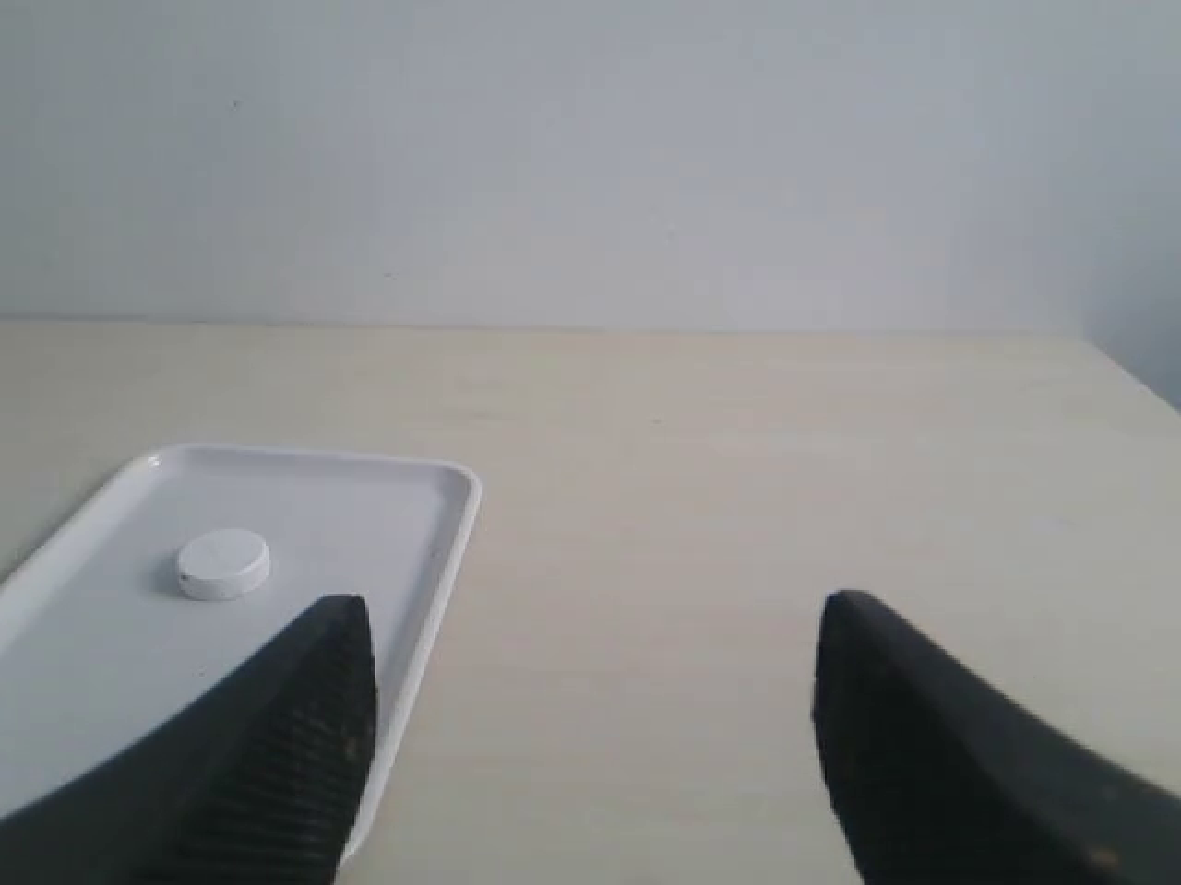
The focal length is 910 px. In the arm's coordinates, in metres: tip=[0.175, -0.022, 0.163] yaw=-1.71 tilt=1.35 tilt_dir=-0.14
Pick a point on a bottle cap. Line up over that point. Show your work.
Bottle cap: pixel (224, 563)
Where the gripper would land: below the image
Error right in the image: about -0.160 m
Error up in the image: about 0.231 m
Image right, in the arm's axes = (cos(yaw), sin(yaw)) = (cos(-1.71), sin(-1.71)) = (-0.139, -0.990)
Image up, in the arm's axes = (-sin(yaw), cos(yaw)) = (0.990, -0.139)
Move = error right * image right + error up * image up = -0.160 * (-0.139, -0.990) + 0.231 * (0.990, -0.139) = (0.251, 0.126) m
Target = tip + move = (0.175, -0.022) + (0.251, 0.126) = (0.426, 0.104) m
Distance to move = sqrt(0.251^2 + 0.126^2) = 0.281 m
Lined up before the move (within 0.02 m)? 0.281 >= 0.02, so no
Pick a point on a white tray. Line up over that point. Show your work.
White tray: pixel (408, 555)
Where the gripper would land: below the image
Error right in the image: about -0.081 m
Error up in the image: about 0.255 m
Image right, in the arm's axes = (cos(yaw), sin(yaw)) = (cos(-1.71), sin(-1.71)) = (-0.139, -0.990)
Image up, in the arm's axes = (-sin(yaw), cos(yaw)) = (0.990, -0.139)
Move = error right * image right + error up * image up = -0.081 * (-0.139, -0.990) + 0.255 * (0.990, -0.139) = (0.264, 0.045) m
Target = tip + move = (0.175, -0.022) + (0.264, 0.045) = (0.439, 0.023) m
Distance to move = sqrt(0.264^2 + 0.045^2) = 0.268 m
Lined up before the move (within 0.02 m)? 0.268 >= 0.02, so no
